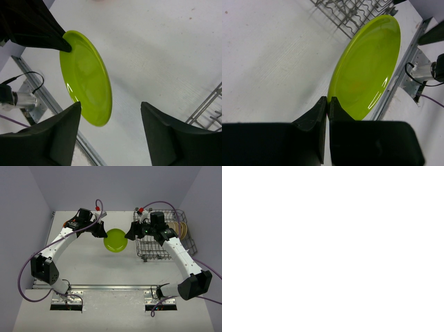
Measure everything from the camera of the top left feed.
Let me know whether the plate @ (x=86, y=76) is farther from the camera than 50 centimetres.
No.
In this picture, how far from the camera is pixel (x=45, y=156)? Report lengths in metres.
Approx. 0.068 metres.
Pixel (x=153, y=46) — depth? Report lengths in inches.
Approx. 16.0 inches.
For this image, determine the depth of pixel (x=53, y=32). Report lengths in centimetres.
Approx. 19.4 centimetres.
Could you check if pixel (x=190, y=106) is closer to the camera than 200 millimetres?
No.
